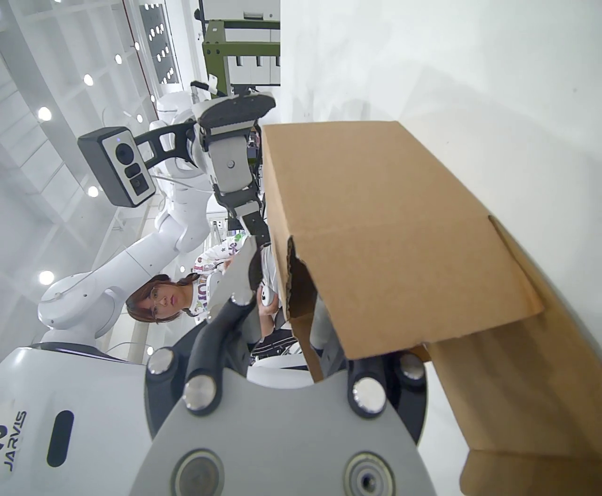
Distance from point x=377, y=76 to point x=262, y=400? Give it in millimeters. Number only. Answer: 181
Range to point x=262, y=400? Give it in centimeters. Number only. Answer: 6
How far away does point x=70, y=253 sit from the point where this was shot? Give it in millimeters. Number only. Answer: 3892
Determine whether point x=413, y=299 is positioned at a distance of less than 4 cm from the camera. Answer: no
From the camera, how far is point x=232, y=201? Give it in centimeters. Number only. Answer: 23
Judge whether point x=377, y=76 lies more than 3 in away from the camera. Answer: yes
